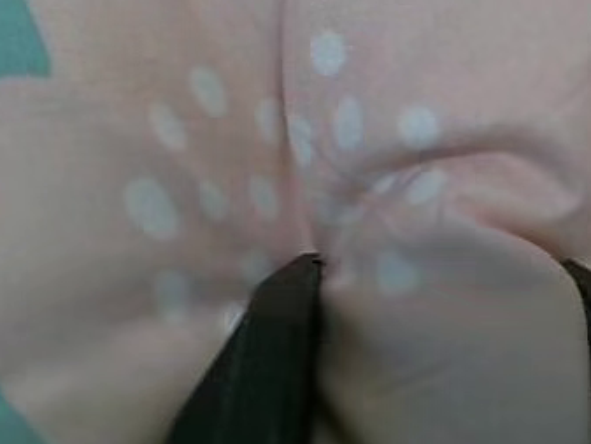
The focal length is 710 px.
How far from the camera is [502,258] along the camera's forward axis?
0.082m

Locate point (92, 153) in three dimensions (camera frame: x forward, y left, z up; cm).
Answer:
(9.1, 2.5, 0.9)

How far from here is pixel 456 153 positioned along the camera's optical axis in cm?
9.3

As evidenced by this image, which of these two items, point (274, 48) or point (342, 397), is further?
point (274, 48)

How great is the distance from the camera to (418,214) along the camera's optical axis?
8.9cm

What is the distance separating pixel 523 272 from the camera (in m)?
0.081

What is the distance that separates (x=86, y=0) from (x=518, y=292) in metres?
0.066

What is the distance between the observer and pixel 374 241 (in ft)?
0.298

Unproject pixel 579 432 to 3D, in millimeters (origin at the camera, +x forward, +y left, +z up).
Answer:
(75, -31, -23)

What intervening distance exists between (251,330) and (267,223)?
2.4 centimetres

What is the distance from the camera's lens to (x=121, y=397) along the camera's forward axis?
8.6 cm

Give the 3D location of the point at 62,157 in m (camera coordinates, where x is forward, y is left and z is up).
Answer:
(0.089, 0.028, 0.008)

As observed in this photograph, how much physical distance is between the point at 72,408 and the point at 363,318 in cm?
3.5

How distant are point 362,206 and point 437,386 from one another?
28 millimetres

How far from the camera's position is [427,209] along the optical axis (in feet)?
0.292

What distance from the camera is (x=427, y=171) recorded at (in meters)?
0.093

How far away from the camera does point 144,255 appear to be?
92mm

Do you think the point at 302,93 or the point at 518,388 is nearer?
the point at 518,388

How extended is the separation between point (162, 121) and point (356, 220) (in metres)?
0.029

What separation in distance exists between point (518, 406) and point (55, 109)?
0.065 meters
